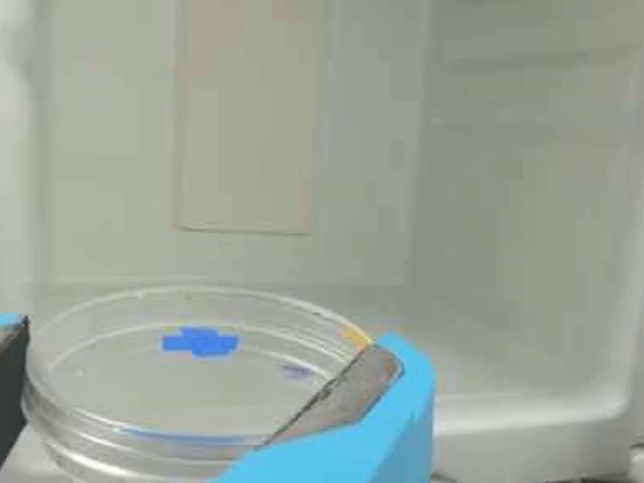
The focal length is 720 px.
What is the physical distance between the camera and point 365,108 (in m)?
0.56

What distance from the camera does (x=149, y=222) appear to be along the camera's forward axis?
0.55 m

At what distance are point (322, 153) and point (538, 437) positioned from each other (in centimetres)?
30.3

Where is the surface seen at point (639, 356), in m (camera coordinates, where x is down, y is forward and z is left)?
(0.057, 0.339, -0.157)

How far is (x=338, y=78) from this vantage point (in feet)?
1.82

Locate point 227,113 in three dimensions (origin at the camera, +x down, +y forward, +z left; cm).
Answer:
(-9.3, 54.4, 6.7)

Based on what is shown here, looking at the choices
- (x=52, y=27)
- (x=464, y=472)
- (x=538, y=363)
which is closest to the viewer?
(x=464, y=472)

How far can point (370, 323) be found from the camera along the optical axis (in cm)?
48.5

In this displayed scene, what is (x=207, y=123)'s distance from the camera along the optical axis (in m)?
0.54

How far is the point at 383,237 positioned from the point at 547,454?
0.28m

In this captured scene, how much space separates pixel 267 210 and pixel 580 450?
1.011ft

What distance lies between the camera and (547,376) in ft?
1.26

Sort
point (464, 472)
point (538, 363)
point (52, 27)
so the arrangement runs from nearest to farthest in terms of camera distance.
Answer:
point (464, 472) < point (538, 363) < point (52, 27)

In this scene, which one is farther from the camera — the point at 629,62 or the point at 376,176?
the point at 376,176

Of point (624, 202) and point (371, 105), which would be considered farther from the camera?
point (371, 105)

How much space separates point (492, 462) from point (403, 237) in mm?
284

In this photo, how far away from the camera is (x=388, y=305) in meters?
0.53

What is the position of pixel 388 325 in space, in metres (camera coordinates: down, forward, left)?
(0.057, 0.487, -0.045)

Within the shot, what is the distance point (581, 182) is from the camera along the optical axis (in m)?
0.38

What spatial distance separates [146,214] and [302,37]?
172 millimetres

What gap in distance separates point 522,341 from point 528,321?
0.044ft

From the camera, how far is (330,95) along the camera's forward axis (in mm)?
557

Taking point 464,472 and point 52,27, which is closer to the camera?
point 464,472
